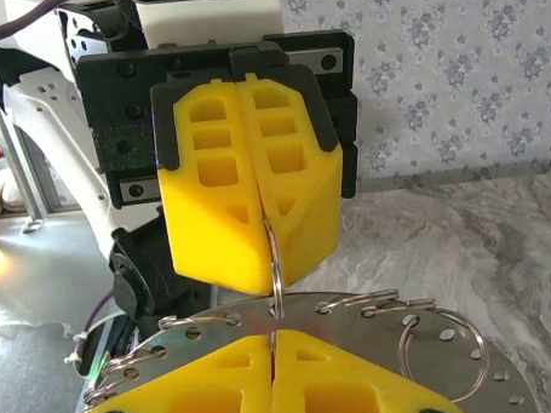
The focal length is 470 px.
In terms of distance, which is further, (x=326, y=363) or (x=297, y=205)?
(x=297, y=205)

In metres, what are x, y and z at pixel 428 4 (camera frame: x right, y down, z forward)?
(0.212, -0.281, 0.644)

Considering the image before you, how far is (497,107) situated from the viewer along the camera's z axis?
73.4cm

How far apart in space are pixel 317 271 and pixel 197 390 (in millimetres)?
519

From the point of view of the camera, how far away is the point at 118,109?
0.537 ft

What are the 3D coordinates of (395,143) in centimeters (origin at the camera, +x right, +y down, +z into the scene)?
(19.2, -10.1, 75.6)

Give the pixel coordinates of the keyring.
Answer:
[459,374]

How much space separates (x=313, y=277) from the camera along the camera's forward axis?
57.8 centimetres

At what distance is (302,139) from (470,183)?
666mm

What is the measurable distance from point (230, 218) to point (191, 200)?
0.037ft

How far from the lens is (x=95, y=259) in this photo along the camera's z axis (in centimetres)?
64.2

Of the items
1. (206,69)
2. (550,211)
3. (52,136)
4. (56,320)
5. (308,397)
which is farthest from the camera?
(550,211)

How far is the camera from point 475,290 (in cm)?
53.6

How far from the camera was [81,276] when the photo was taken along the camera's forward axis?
614 millimetres

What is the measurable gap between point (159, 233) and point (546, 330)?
15.47 inches

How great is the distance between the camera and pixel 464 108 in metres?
0.731

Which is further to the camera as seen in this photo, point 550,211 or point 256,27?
point 550,211

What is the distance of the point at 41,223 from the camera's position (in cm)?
73.4
